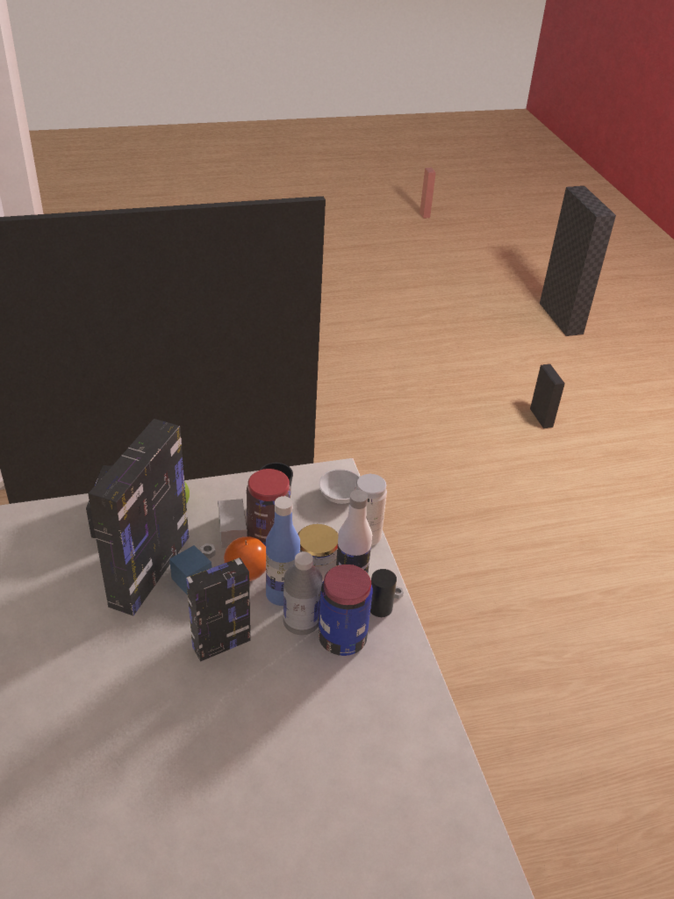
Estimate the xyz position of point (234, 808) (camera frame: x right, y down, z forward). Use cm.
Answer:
(-15.2, 53.3, 132.4)

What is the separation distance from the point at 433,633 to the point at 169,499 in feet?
4.411

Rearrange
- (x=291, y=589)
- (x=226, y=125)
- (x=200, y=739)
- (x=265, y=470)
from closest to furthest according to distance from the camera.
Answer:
(x=200, y=739) → (x=291, y=589) → (x=265, y=470) → (x=226, y=125)

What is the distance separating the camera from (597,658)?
2.669 meters

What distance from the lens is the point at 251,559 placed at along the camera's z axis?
1.613 m

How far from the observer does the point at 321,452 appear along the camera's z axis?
3.326 metres

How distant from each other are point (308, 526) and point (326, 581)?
0.267 metres

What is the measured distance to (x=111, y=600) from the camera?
62.20 inches

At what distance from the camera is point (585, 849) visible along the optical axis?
222.2cm

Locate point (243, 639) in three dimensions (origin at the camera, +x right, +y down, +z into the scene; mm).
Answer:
(-162, 329, 1544)

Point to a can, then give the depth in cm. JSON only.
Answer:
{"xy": [319, 542], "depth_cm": 169.6}

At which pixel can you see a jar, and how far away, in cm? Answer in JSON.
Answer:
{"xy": [263, 500], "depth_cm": 163.6}

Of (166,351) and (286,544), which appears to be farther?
(166,351)

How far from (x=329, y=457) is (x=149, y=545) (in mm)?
1768

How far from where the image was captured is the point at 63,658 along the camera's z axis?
150.9 cm

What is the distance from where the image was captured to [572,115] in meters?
5.663

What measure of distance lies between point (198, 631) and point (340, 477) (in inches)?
20.63

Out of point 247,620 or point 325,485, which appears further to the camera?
point 325,485

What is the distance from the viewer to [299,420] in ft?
7.581
